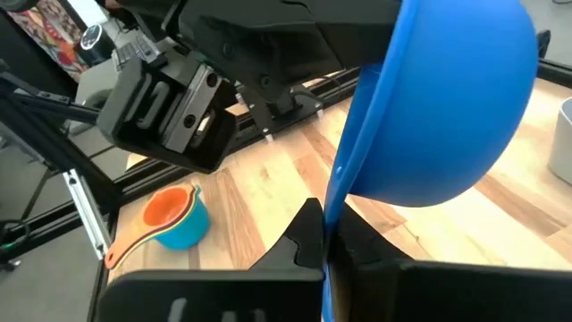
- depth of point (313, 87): 60.4 cm
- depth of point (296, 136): 52.8 cm
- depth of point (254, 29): 11.8 cm
